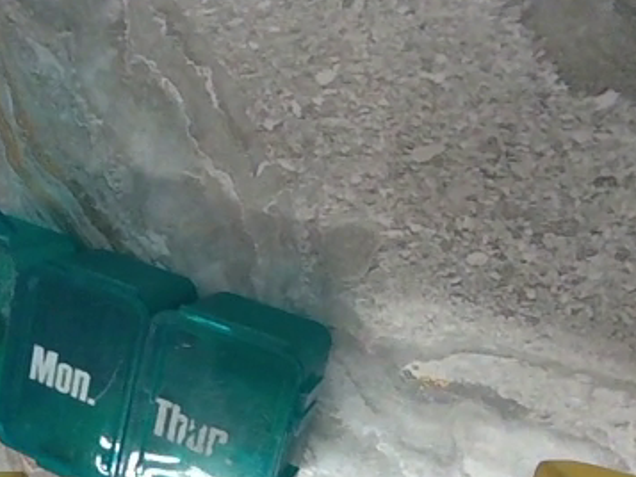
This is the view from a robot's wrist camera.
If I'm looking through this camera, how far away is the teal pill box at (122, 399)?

Somewhere near 12.1 cm.

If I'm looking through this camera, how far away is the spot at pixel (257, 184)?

Somewhere near 13.4 cm.

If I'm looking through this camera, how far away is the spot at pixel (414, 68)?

Somewhere near 12.2 cm.

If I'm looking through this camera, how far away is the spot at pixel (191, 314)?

Somewhere near 11.7 cm.

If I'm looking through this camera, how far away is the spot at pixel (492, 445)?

Somewhere near 12.7 cm.

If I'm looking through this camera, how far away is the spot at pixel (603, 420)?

Somewhere near 12.1 cm.

